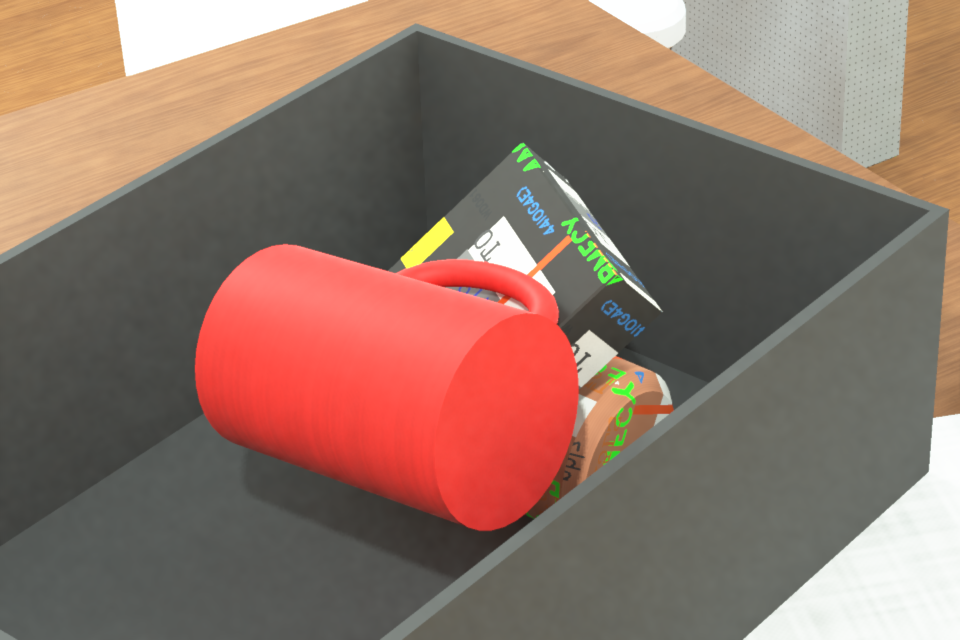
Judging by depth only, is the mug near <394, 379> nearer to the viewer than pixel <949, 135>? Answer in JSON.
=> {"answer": true}
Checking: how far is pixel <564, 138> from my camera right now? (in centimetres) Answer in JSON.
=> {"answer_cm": 104.7}
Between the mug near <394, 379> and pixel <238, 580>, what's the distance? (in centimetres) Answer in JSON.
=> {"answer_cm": 16.8}
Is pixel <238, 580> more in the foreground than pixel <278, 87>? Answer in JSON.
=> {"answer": true}
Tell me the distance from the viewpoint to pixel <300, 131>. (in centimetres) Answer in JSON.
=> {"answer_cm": 103.8}
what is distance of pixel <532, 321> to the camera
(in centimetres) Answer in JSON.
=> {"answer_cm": 83.6}
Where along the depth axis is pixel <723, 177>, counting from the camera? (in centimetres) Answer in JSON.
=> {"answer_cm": 99.8}
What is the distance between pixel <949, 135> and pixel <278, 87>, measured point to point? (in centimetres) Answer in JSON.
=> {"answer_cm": 157.2}
